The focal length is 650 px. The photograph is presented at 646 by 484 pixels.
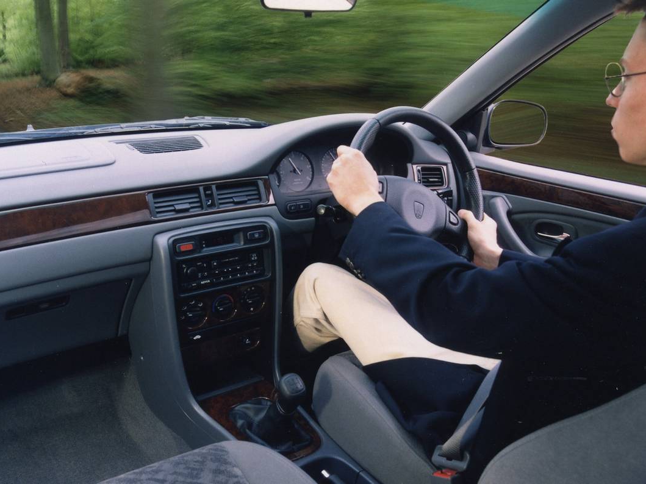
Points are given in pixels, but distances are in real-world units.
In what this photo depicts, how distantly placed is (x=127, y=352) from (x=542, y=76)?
2203mm

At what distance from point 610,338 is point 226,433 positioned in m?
1.54

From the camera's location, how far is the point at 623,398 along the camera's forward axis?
42.1 inches

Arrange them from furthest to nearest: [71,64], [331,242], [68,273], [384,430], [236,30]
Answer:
[71,64] > [236,30] > [331,242] > [68,273] > [384,430]

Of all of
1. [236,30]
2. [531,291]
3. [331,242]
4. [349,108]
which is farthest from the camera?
[236,30]

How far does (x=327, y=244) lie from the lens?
2494mm

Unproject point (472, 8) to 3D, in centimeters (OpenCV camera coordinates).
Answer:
(86, -135, 377)

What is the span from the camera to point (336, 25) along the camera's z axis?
5.18 meters

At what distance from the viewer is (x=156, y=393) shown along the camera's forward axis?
2.57 meters

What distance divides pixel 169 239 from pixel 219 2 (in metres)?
4.31

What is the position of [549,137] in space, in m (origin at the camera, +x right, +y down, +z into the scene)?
(1.02, -0.47, 2.95)

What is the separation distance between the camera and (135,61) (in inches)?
196

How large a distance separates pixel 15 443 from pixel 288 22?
164 inches

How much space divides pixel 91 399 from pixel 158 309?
80 centimetres

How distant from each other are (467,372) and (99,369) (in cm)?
183

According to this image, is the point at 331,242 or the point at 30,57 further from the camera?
the point at 30,57

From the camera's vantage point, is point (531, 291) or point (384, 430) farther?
point (384, 430)

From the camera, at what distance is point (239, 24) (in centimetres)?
589

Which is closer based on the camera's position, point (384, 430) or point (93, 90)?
point (384, 430)

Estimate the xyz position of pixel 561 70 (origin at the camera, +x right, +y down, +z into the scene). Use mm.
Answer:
(1018, -733, 2791)

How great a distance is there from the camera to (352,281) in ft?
6.97

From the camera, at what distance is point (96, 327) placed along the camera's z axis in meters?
2.48

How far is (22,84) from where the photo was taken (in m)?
7.77
